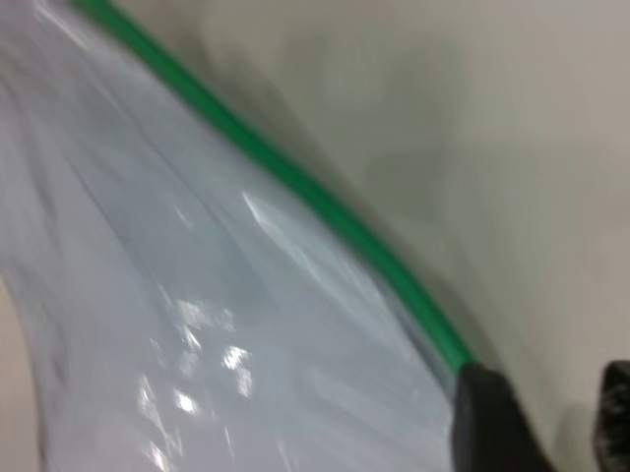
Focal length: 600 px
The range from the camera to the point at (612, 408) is 12.0 cm.
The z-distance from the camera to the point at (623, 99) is 21.3 cm.
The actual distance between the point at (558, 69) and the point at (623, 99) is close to 2.7 cm.
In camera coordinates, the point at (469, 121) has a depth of 24.0 cm.
